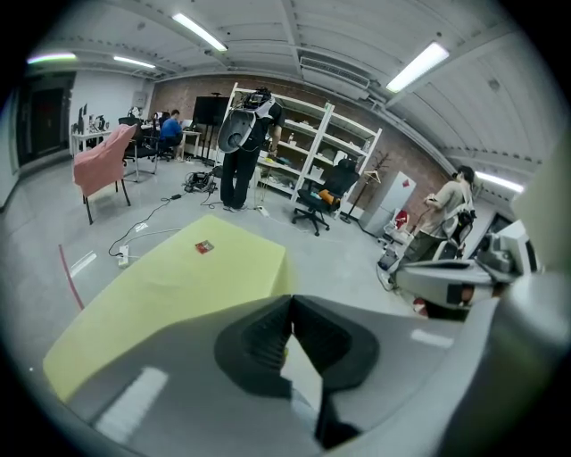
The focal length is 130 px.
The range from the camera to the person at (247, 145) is 121 centimeters.
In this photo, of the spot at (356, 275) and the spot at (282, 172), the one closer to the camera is the spot at (356, 275).
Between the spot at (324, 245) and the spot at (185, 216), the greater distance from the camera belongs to the spot at (324, 245).
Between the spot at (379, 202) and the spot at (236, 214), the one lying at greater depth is the spot at (379, 202).
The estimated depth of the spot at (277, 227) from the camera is 169 centimeters.
